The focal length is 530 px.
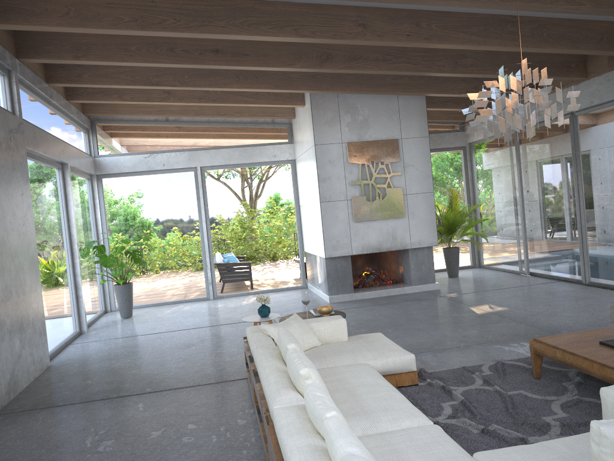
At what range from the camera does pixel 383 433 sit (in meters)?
2.95

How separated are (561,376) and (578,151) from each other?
16.8ft

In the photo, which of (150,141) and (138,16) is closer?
(138,16)

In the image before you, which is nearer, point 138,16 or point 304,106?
point 138,16

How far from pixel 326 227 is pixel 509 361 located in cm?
450

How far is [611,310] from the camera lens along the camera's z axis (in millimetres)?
3940

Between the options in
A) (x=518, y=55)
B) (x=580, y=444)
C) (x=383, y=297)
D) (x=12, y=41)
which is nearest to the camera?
(x=580, y=444)

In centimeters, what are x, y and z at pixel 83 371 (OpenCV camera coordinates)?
(-257, 161, 609)

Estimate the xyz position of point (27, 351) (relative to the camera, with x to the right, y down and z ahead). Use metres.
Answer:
(-3.05, 1.32, 5.80)

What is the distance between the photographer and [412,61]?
7.33 meters

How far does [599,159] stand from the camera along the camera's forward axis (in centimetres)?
797

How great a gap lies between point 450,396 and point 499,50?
430 centimetres

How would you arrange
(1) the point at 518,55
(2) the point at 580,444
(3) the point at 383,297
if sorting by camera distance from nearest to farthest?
(2) the point at 580,444, (1) the point at 518,55, (3) the point at 383,297

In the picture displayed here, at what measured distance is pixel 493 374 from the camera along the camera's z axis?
462 cm

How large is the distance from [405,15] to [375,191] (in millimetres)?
3499

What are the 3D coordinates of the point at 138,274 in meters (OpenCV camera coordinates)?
(-3.34, 0.86, 10.53)

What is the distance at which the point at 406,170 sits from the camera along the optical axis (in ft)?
30.2

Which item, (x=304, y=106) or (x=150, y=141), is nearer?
(x=304, y=106)

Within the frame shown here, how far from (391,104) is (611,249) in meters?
4.13

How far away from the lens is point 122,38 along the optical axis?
262 inches

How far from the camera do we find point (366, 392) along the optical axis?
3.60 metres

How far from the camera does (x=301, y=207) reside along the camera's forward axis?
10.8 m

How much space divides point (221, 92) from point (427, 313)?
5004 mm
